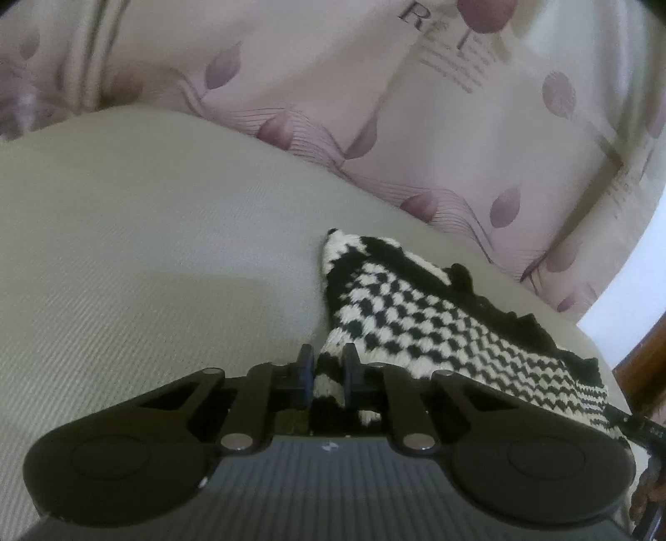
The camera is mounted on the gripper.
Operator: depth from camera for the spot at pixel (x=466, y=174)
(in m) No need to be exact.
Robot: It's 0.44 metres away.
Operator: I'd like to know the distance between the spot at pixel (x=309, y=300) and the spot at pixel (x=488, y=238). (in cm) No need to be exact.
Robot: They're about 43 centimetres apart.
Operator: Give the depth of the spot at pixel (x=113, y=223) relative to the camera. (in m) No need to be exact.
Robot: I'd estimate 0.18 metres.
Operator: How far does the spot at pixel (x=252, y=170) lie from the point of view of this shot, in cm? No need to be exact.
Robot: Its depth is about 34 centimetres.
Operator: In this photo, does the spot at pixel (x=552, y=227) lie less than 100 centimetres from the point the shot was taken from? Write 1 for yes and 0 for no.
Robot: 1
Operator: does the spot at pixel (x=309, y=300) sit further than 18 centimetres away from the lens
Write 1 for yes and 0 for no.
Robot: 1
